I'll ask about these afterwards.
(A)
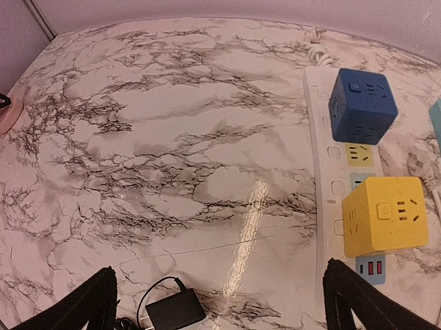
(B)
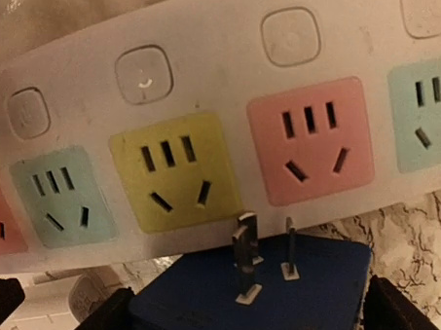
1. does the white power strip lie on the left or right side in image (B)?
right
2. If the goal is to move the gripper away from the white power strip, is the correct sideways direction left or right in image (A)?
left
